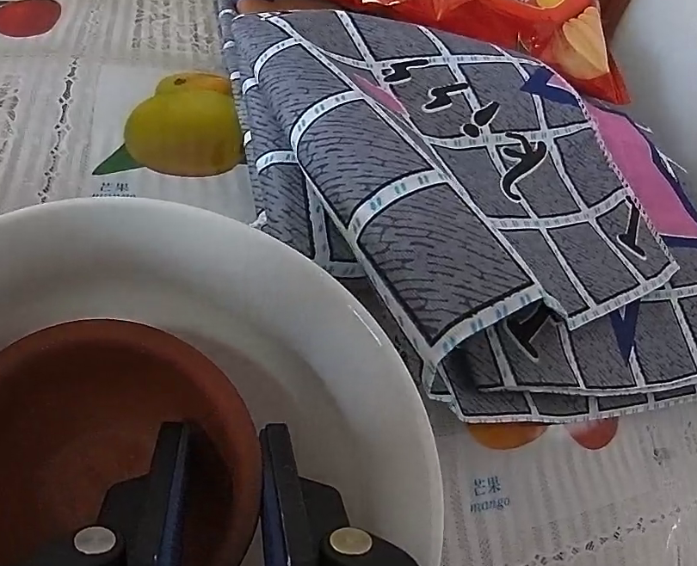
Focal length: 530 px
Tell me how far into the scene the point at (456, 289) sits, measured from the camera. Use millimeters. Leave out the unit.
120
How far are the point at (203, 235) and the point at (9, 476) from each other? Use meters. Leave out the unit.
0.071
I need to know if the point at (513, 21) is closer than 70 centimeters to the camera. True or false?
True.
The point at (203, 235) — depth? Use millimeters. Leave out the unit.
112
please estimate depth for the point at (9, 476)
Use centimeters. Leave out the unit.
9.5
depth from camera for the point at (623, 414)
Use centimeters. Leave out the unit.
19.4
